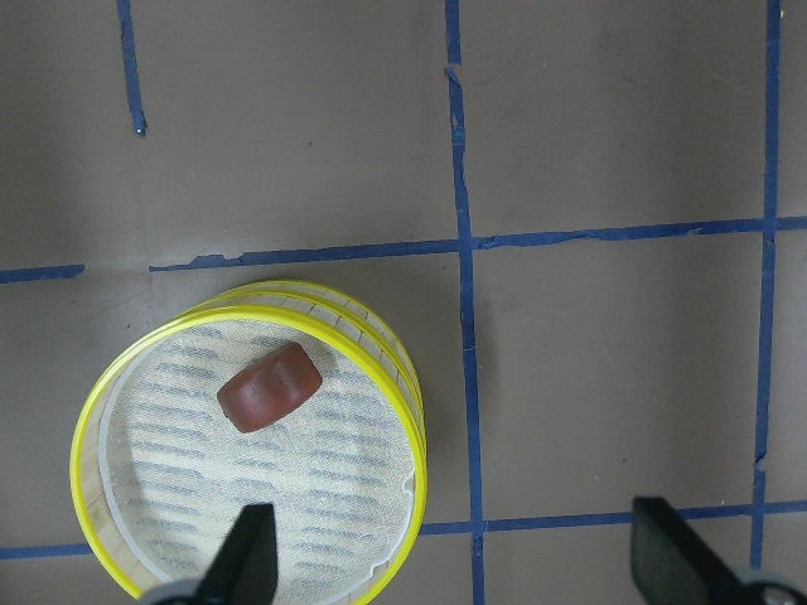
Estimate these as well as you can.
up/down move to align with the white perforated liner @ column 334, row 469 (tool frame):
0.08 meters down
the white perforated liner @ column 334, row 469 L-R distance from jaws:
0.06 meters left
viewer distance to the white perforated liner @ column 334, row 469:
0.40 meters
